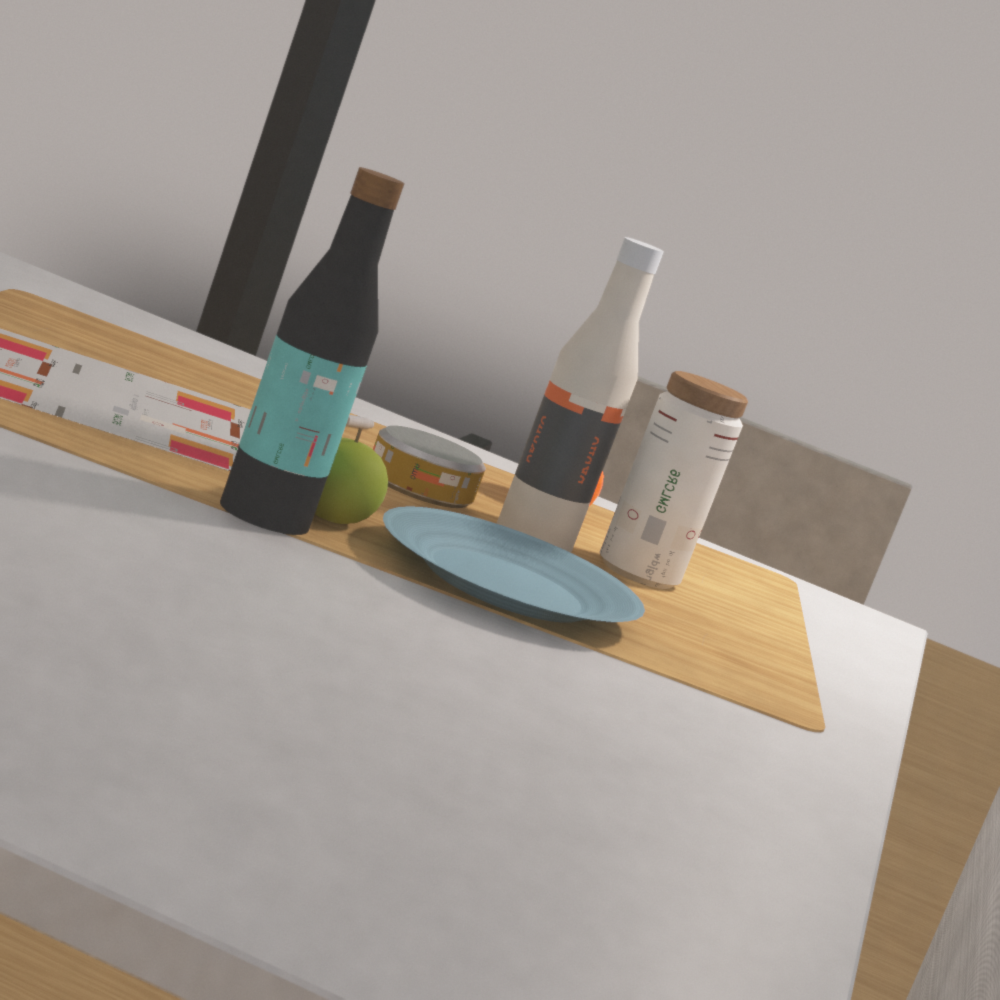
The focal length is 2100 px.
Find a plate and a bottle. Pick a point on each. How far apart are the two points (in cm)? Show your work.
Plate: pixel (512, 568), depth ≈ 143.1 cm
Bottle: pixel (582, 408), depth ≈ 151.1 cm
Difference across the image ≈ 12.4 cm
Depth difference = 151.1 - 143.1 = 8.0 cm
Straight-line distance = sqrt(difference across the image^2 + depth difference^2) = sqrt(12.4^2 + 8.0^2) = 14.8 cm
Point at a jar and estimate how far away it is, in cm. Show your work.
Position in the image: (673, 480)
Opposite edges: (634, 580), (712, 381)
Size in pixels = sqrt((712 - 634)^2 + (580 - 381)^2) = 214 px
Real size ≈ 15.6 cm
Depth = focal length * real size / size in pixels = 2100 * 15.6 / 214 = 153.1 cm
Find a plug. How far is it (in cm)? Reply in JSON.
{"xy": [359, 422], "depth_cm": 170.2}
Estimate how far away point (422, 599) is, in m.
1.302
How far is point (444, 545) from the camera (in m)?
1.420
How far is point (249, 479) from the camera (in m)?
1.318
